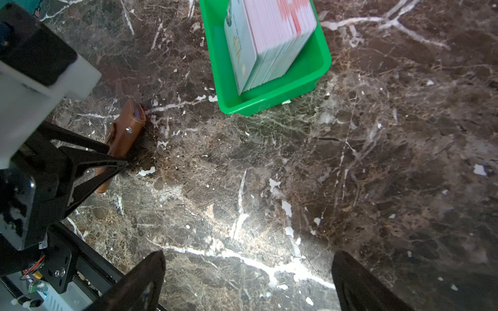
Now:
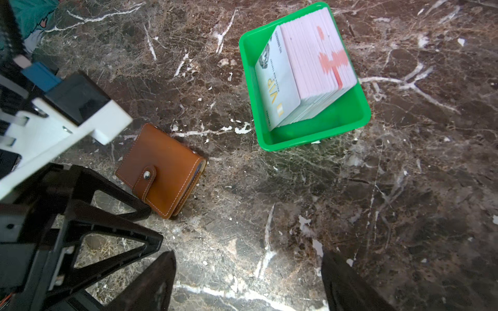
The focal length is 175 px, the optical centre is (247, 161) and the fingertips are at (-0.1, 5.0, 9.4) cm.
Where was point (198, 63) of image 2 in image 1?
[172, 31]
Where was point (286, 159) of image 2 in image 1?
[257, 123]
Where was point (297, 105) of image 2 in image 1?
[255, 61]
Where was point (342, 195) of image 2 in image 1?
[311, 155]
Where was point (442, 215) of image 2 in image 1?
[416, 168]
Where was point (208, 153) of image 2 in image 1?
[185, 125]
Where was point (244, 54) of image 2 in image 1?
[205, 12]
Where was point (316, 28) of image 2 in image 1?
out of view
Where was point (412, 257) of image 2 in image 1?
[380, 213]
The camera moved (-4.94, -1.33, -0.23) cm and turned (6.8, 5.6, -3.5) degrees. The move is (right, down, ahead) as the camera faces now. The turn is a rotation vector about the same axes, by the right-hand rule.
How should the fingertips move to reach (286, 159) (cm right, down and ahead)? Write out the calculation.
In image 1: (257, 123)
Lens distortion: small
Corrected for the turn = (257, 123) rotated by (-6.8, -5.6, 3.5) degrees = (241, 144)
Parallax in x = 241 - 286 = -45 px
Pixels from centre = 241 - 247 = -6 px
Depth = (focal length · move right - pixels from centre · move ahead) / parallax = (175 · (-4.94) - (-6) · (-0.23)) / (-45) = (-864.5 - 1.38) / (-45) = -865.88 / (-45) = 19.2 cm
Right of the camera = (x - centre x) · depth / focal length = (286 - 247) · 19.2 / 175 = 4.3 cm
Down from the camera = (y - centre y) · depth / focal length = (159 - 161) · 19.2 / 175 = -0.2 cm
Offset = (right, down, depth) - fingertips = (4.3, -0.2, 19.2) - (-0.1, 5.0, 9.4) = (4.4, -5.2, 9.8) cm
Is that point where the fingertips would close? no
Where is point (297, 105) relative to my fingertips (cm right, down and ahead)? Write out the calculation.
In image 1: (255, 61)
Lens distortion: small
Corrected for the turn = (255, 61) rotated by (-6.8, -5.6, 3.5) degrees = (243, 87)
Parallax in x = 243 - 297 = -54 px
Pixels from centre = 243 - 247 = -4 px
Depth = (focal length · move right - pixels from centre · move ahead) / parallax = (175 · (-4.94) - (-4) · (-0.23)) / (-54) = (-864.5 - 0.92) / (-54) = -865.42 / (-54) = 16.0 cm
Right of the camera ≈ 4.7 cm
Down from the camera ≈ -4.8 cm
Offset = (right, down, depth) - fingertips = (4.7, -4.8, 16.0) - (-0.1, 5.0, 9.4) = (4.8, -9.8, 6.6) cm
Is that point where the fingertips would close? no
